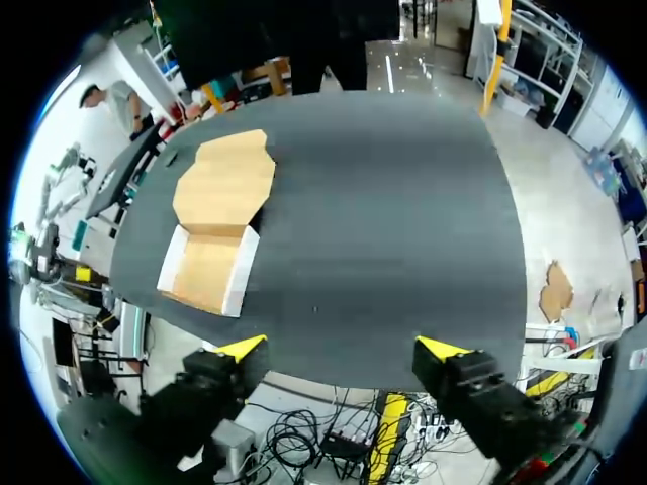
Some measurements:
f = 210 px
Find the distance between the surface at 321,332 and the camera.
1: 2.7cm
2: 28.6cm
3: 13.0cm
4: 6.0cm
2
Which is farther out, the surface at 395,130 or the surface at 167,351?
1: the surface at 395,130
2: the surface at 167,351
2
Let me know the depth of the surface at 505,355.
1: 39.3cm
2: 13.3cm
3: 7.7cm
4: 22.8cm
4
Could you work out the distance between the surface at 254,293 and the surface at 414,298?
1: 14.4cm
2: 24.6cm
2
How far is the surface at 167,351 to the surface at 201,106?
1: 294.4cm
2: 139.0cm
1
